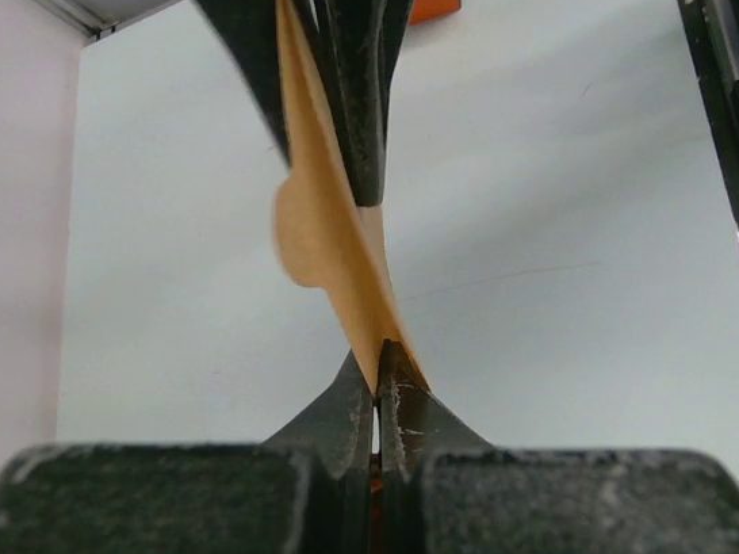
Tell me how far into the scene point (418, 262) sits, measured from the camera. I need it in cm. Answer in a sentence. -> The estimated depth of point (418, 262) from the camera is 46.8 cm.
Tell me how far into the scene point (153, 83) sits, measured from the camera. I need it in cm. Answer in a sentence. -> The distance between the lens and point (153, 83) is 67.0 cm.
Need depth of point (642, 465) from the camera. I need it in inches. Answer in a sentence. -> From the lens, point (642, 465) is about 1.3 in away.
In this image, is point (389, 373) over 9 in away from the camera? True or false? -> False.
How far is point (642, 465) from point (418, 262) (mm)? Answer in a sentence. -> Between point (642, 465) and point (418, 262), the distance is 437 mm.
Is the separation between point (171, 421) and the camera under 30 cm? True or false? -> False.
